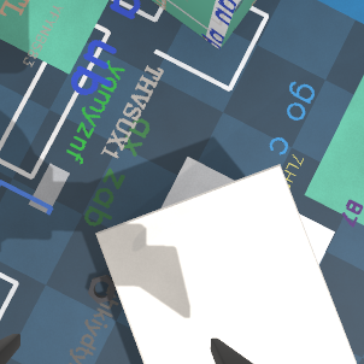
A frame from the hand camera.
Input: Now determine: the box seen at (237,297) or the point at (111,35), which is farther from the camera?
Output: The point at (111,35)
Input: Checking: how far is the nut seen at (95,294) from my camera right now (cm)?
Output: About 22.7 cm
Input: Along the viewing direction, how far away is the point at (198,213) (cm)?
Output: About 17.9 cm
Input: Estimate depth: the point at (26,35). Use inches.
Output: About 9.6 in
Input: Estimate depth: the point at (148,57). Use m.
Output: About 0.247 m
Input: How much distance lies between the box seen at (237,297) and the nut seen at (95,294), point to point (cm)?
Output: About 8.5 cm
